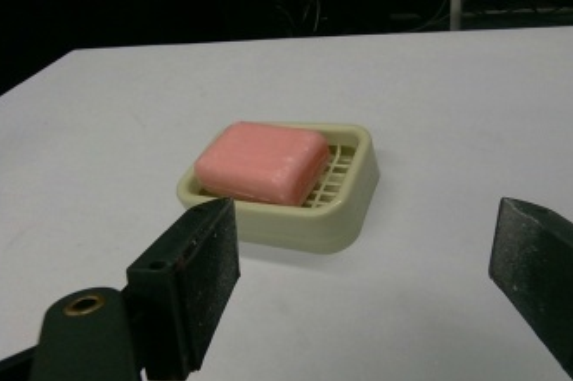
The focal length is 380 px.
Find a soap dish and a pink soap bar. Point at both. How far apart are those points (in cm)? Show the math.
Soap dish: pixel (317, 227), depth ≈ 21.2 cm
Pink soap bar: pixel (262, 165), depth ≈ 22.6 cm
Offset across the image ≈ 5.0 cm
Depth offset = 22.6 - 21.2 = 1.4 cm
Total distance = √(offset across the image² + depth offset²) = √(5.0² + 1.4²) = 5.2 cm
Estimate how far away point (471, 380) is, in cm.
16.5
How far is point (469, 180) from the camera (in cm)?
24.2
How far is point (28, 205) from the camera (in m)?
0.33
